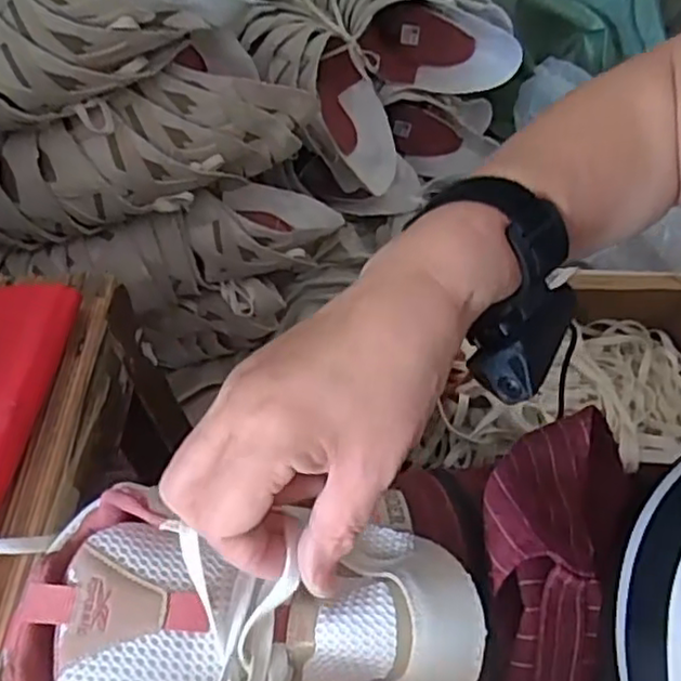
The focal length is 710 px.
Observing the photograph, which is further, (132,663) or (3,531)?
(3,531)

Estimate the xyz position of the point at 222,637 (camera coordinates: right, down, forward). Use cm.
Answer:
(-5.0, 12.5, 30.4)

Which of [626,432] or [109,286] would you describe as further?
[626,432]

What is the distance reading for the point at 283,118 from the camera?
0.757 m

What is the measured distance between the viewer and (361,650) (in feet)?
1.011

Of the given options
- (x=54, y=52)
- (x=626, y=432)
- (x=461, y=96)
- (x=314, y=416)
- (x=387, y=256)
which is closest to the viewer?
(x=314, y=416)

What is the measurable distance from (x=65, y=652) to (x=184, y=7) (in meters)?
0.488

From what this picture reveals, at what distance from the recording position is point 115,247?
2.375 ft

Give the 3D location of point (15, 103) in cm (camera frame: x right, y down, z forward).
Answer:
(-27.5, -20.0, 58.5)

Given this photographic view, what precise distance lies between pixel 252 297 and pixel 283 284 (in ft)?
0.321

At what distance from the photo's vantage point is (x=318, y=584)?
287mm

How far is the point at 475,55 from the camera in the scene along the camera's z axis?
3.219ft

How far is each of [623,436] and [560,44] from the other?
2.530 feet

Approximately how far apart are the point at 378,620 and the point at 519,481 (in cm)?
10.3

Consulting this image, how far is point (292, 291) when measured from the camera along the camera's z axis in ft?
3.049

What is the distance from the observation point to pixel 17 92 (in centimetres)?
57.8

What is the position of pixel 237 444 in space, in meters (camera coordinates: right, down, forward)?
(-0.037, 0.037, 0.255)

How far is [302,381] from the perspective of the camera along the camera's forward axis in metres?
0.256

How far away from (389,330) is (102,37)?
1.457 feet

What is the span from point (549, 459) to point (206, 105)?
490 millimetres

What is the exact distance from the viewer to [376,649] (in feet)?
1.010

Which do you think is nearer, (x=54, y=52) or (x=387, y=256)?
(x=387, y=256)

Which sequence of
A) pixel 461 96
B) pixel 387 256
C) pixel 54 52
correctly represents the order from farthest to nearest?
pixel 461 96 > pixel 54 52 > pixel 387 256
